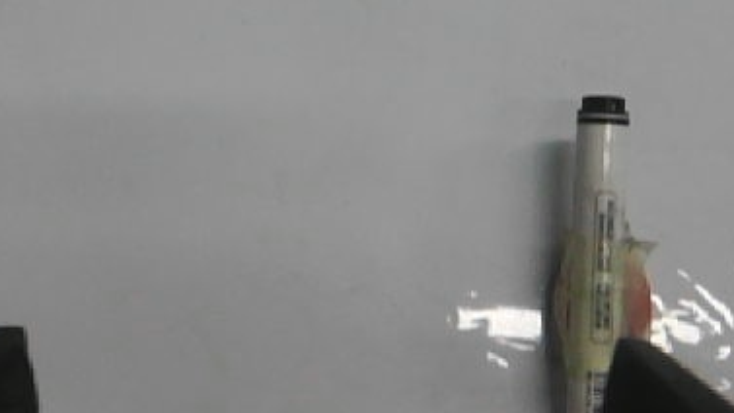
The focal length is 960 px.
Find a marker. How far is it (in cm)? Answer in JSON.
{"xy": [602, 302], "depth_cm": 28.6}
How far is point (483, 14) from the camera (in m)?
0.320
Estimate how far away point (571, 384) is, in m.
0.290
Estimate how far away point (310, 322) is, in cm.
31.1
